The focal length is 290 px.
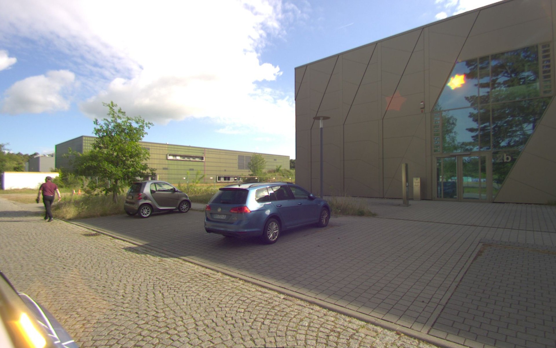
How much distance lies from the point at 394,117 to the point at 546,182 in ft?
25.5

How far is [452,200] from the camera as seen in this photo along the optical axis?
15.7 meters

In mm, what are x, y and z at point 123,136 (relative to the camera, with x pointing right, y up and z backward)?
(-7804, 1857, -15026)

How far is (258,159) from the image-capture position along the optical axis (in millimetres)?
72050

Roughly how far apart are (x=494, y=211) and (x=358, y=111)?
1014 cm

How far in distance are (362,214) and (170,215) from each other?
8.40 meters

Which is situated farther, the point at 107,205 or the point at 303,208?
the point at 107,205

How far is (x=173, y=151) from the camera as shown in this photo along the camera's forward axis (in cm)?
7330

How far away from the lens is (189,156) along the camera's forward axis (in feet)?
251

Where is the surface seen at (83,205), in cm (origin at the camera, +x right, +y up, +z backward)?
(-971, -162, -1475)

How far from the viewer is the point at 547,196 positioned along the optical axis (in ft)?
43.3

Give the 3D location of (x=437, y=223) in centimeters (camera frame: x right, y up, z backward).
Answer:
(519, -155, -913)

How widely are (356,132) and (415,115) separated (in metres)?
3.71

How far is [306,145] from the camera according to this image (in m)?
22.0

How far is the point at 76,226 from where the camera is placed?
1044 centimetres

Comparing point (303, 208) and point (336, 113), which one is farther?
point (336, 113)

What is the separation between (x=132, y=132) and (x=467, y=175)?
18.1 metres

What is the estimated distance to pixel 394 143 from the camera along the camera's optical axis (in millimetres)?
17800

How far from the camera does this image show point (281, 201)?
7447 mm

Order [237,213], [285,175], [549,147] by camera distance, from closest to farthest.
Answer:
[237,213] → [549,147] → [285,175]

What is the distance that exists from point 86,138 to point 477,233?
222 ft

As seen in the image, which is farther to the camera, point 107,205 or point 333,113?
point 333,113

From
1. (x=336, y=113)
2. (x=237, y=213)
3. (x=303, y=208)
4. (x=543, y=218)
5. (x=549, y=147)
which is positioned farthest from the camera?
(x=336, y=113)
